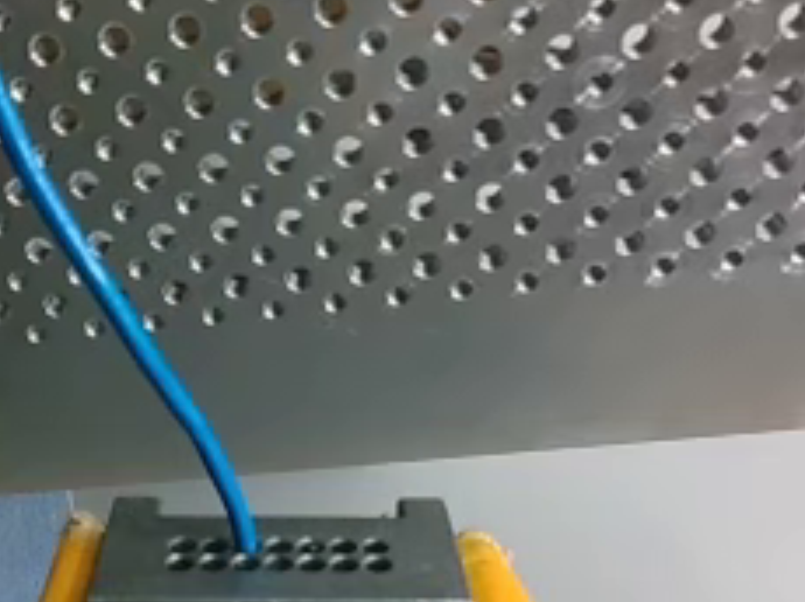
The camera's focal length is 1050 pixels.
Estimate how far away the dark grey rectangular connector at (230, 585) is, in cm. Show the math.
True span ≈ 3.9 cm
Endpoints: (92, 584), (467, 589)
Span in pixels = √((467 - 92)² + (589 - 584)²) = 375 px
Distance = focal length × true span / span in pixels = 1050 × 3.9 / 375 = 10.9 cm
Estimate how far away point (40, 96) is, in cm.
30.3
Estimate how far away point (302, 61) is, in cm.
29.4
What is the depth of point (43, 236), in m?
0.331
